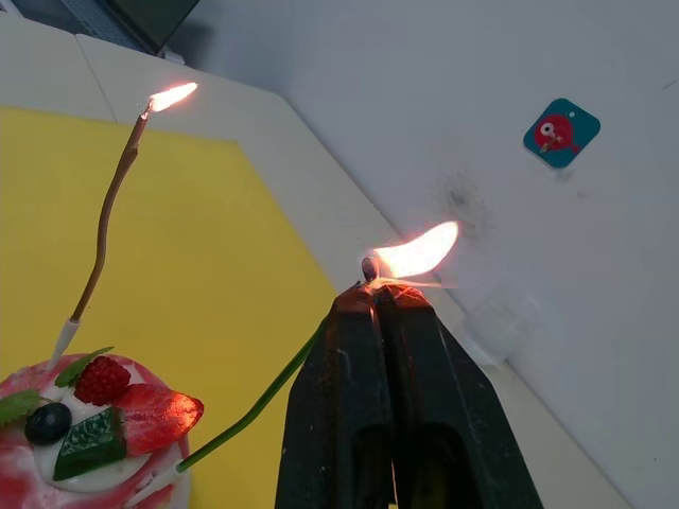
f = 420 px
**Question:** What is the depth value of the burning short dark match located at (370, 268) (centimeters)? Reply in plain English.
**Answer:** Depth: 11.1 cm.

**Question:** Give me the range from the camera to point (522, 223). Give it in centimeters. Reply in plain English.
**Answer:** Roughly 59.1 cm.

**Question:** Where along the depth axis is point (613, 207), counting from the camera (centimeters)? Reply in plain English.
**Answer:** It's about 52.1 cm away.

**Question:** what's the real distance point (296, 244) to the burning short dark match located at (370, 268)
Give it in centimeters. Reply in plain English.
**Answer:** roughly 37.2 cm

